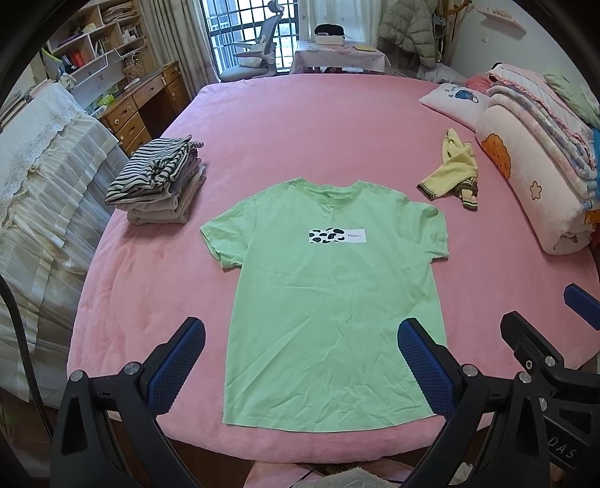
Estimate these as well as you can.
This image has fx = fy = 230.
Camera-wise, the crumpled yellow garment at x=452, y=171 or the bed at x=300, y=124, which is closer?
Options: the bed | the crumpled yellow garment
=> the crumpled yellow garment
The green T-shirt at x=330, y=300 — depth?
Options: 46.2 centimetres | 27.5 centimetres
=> 46.2 centimetres
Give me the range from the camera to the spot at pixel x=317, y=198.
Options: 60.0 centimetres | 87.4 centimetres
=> 60.0 centimetres
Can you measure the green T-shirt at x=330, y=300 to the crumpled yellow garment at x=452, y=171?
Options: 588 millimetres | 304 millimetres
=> 588 millimetres
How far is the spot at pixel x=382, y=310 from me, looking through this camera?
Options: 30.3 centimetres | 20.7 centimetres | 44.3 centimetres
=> 44.3 centimetres
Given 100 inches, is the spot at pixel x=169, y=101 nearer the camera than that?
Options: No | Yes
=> Yes
